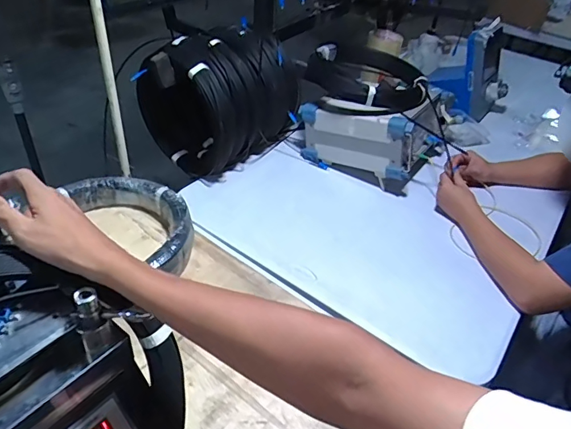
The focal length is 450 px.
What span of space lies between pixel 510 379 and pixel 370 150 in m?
0.629

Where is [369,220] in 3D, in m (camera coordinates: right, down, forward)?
(0.198, 0.015, 1.061)

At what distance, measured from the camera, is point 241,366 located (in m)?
0.375

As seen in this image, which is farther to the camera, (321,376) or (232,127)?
(232,127)

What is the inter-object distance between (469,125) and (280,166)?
601 mm

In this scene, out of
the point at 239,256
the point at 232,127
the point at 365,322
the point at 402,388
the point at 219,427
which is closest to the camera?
the point at 402,388

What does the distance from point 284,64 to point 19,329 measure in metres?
0.892

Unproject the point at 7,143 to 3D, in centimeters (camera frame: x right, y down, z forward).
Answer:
(-133.1, -33.8, 212.4)

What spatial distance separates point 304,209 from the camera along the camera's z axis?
1064 mm

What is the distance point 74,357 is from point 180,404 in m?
0.119

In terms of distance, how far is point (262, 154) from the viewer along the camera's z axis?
1222mm

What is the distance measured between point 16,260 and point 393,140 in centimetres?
82.3

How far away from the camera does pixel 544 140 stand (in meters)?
1.347

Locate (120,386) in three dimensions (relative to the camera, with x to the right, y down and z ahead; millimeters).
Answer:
(-180, 187, 489)

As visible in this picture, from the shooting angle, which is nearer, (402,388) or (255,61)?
(402,388)

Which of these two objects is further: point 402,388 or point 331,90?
point 331,90

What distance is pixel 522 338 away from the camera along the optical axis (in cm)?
102.5

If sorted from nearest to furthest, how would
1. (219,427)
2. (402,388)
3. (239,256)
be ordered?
(402,388) → (219,427) → (239,256)

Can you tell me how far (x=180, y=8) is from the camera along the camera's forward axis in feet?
7.936

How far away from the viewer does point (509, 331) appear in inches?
32.68

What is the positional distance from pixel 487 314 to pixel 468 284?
0.080 meters

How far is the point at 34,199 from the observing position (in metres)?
0.434

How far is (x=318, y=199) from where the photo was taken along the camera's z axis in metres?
1.093
